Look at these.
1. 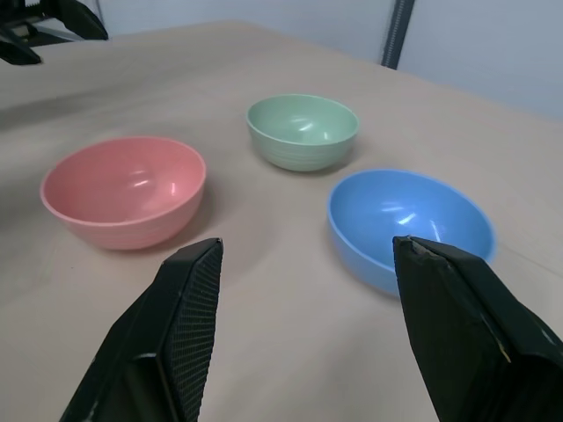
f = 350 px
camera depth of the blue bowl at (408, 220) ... 31.8 centimeters
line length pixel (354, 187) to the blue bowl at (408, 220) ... 6.1 centimeters
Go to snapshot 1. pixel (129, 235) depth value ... 24.9 centimeters
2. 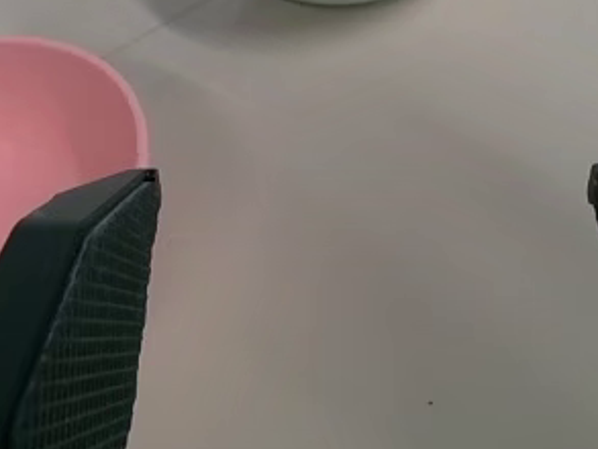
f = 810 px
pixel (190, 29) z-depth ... 33.1 centimeters
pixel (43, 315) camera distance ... 6.6 centimeters
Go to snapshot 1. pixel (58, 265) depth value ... 27.4 centimeters
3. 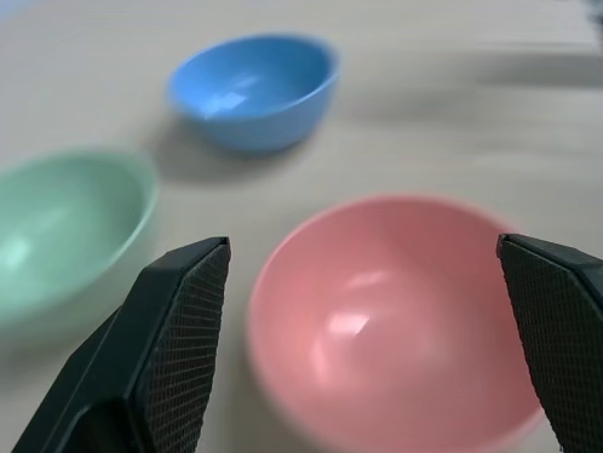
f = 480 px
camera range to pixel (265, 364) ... 19.4 centimeters
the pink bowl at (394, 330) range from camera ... 24.1 centimeters
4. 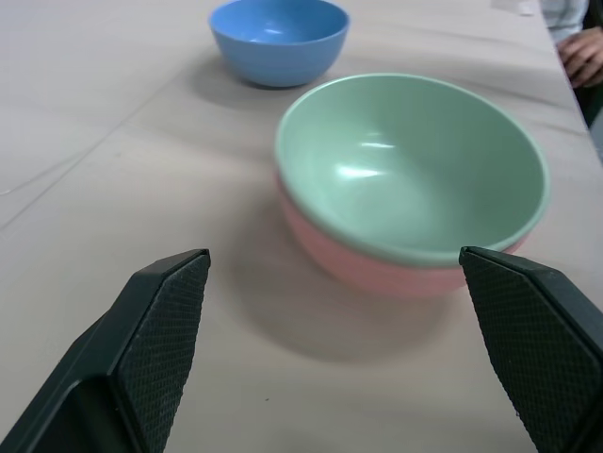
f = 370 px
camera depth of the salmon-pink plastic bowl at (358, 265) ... 16.0 centimeters
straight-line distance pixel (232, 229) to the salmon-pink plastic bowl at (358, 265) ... 9.5 centimeters
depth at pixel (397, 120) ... 24.1 centimeters
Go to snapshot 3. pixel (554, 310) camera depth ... 7.8 centimeters
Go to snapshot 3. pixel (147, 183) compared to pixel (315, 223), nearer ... pixel (315, 223)
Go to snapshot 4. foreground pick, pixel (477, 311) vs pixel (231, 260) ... pixel (477, 311)
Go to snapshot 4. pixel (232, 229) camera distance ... 22.6 centimeters
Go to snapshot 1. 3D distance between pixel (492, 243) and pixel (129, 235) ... 26.0 centimeters
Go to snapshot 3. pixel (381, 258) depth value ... 26.5 centimeters
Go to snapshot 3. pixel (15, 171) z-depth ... 31.8 centimeters
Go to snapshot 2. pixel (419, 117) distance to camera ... 27.6 centimeters
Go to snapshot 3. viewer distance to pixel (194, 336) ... 7.8 centimeters
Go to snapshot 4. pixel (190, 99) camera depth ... 33.2 centimeters
